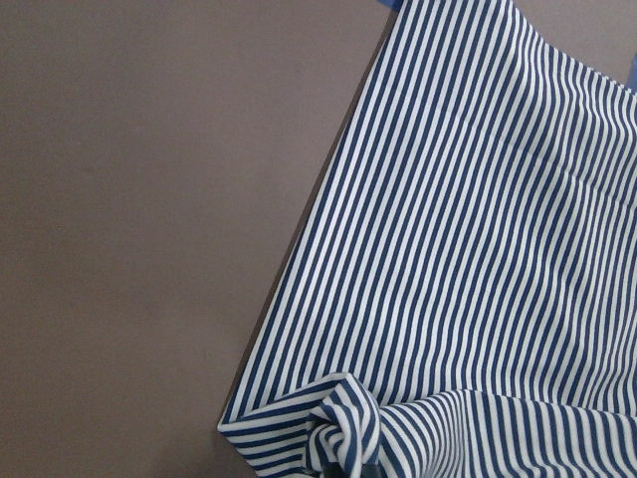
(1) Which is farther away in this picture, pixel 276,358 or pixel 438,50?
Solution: Pixel 438,50
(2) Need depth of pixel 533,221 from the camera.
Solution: 29.1 centimetres
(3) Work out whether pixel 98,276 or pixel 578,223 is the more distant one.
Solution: Pixel 578,223
